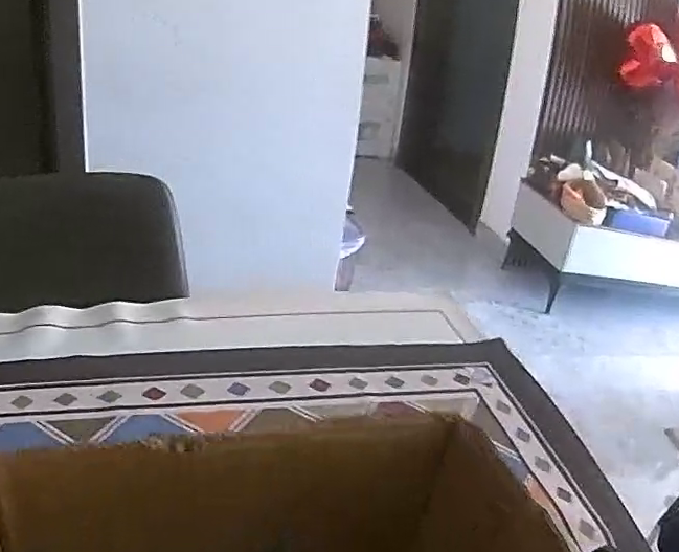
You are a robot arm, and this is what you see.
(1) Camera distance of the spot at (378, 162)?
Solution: Around 368.0 cm.
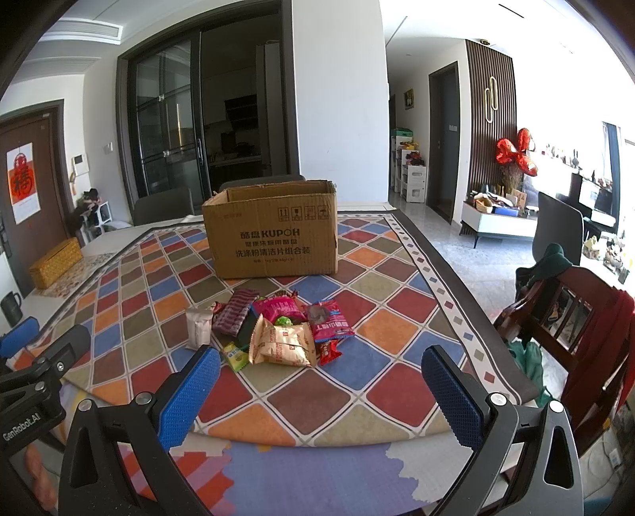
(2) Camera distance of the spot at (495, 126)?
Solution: Around 172.5 cm.
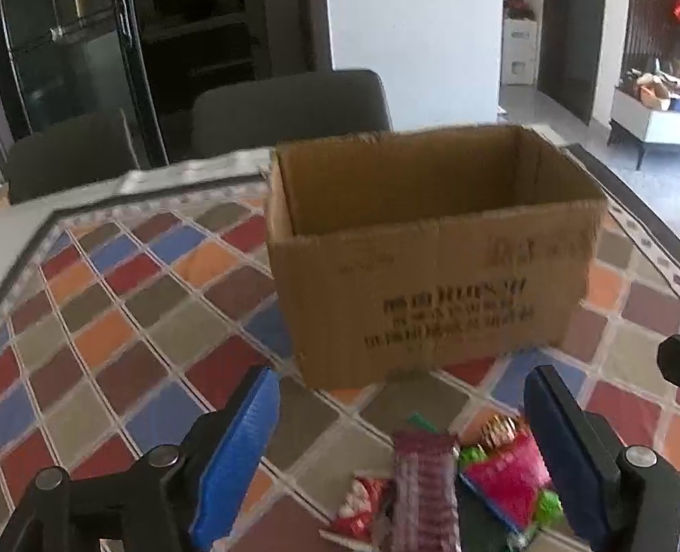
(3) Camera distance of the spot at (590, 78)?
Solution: Around 241.0 cm.
